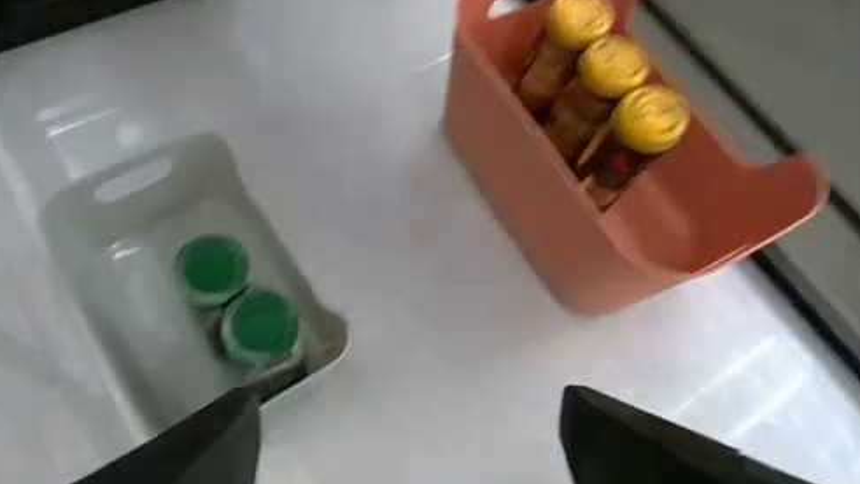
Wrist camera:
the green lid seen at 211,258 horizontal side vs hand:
left
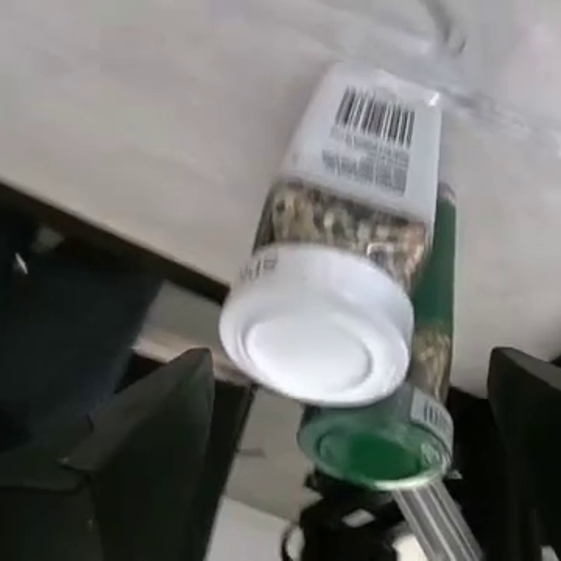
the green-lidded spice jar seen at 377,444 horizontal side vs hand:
right
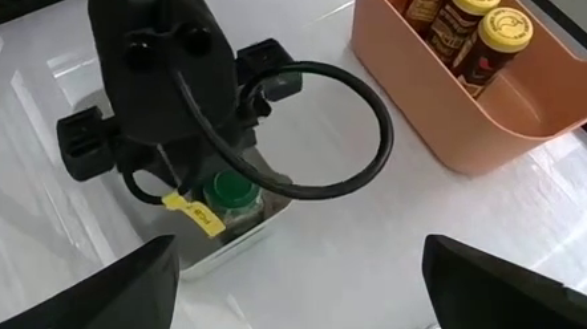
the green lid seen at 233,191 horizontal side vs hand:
left
